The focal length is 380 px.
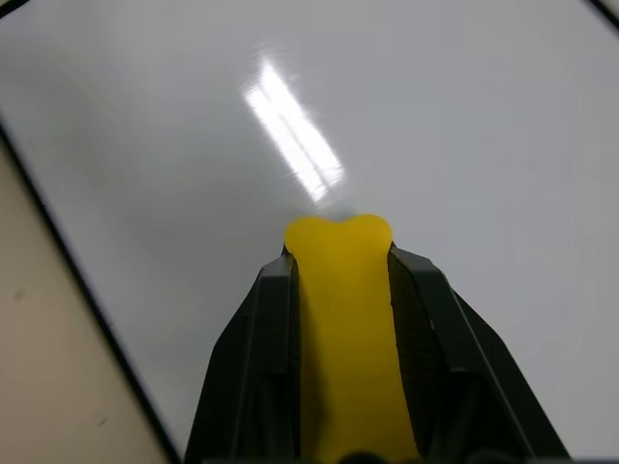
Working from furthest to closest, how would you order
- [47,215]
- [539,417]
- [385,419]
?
1. [47,215]
2. [385,419]
3. [539,417]

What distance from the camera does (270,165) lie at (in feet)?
0.431

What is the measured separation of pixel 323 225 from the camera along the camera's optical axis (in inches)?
3.98

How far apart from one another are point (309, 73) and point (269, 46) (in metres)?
0.018

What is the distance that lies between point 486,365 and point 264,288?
0.044 metres

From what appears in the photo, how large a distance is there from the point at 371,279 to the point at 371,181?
0.165 feet

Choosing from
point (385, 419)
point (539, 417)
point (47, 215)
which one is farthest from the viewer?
point (47, 215)

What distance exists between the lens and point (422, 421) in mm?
71

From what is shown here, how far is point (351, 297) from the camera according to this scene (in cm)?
8.9

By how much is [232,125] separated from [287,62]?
0.100 ft

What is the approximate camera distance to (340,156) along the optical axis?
0.133 meters

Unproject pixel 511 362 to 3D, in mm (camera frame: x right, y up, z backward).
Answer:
(35, -22, -64)

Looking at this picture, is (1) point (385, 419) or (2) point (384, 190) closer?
(1) point (385, 419)

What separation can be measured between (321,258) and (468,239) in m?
0.061

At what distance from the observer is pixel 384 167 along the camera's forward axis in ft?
0.434

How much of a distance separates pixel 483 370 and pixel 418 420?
19 mm

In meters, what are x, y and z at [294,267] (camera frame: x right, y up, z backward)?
(-0.002, -0.009, -0.092)

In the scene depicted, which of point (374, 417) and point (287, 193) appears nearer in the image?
point (374, 417)

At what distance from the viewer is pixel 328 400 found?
84 millimetres

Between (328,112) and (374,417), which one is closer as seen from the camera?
(374,417)

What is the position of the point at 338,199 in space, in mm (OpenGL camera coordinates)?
(12, 11, -131)

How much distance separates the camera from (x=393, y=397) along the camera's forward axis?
81 mm

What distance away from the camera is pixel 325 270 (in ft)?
0.305
